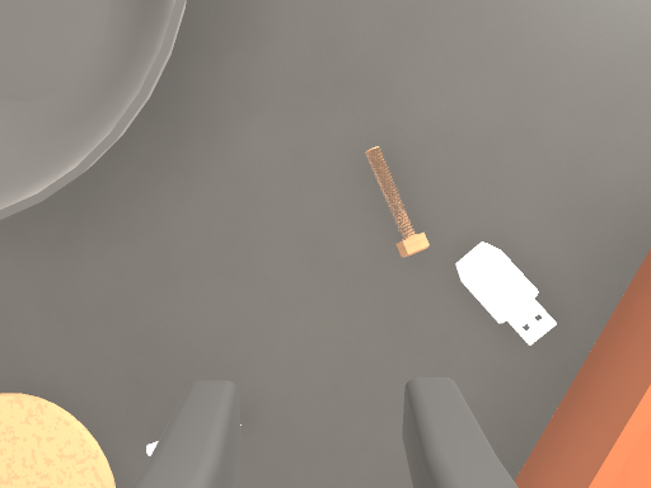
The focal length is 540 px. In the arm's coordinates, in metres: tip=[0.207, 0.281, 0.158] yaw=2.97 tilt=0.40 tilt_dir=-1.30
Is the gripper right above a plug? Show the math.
Plug: pixel (504, 291)
Where the gripper would land: (370, 318)
Gap right in the picture ≈ 0.047 m
Gap up in the picture ≈ 0.011 m
Picture right, in the arm's axes = (cos(yaw), sin(yaw)) = (cos(2.97), sin(2.97)) = (-0.985, 0.171)
Picture up, in the arm's axes = (-sin(yaw), cos(yaw)) = (-0.171, -0.985)
Move = gap right * picture right + gap up * picture up = 0.047 * (-0.985, 0.171) + 0.011 * (-0.171, -0.985) = (-0.048, -0.003) m
New position = tip + move = (0.207, 0.281) + (-0.048, -0.003) = (0.159, 0.278) m
Distance to move = sqrt((-0.048)^2 + (-0.003)^2) = 0.048 m
Lined up (within 0.02 m)? 0.048 >= 0.02, so no
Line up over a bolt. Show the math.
Bolt: pixel (396, 206)
Where the gripper would land: (370, 318)
Gap right in the picture ≈ 0.010 m
Gap up in the picture ≈ 0.040 m
Picture right, in the arm's axes = (cos(yaw), sin(yaw)) = (cos(2.97), sin(2.97)) = (-0.985, 0.171)
Picture up, in the arm's axes = (-sin(yaw), cos(yaw)) = (-0.171, -0.985)
Move = gap right * picture right + gap up * picture up = 0.010 * (-0.985, 0.171) + 0.040 * (-0.171, -0.985) = (-0.017, -0.038) m
New position = tip + move = (0.207, 0.281) + (-0.017, -0.038) = (0.190, 0.243) m
Distance to move = sqrt((-0.017)^2 + (-0.038)^2) = 0.042 m
Lined up before the move (within 0.02 m)? 0.042 >= 0.02, so no
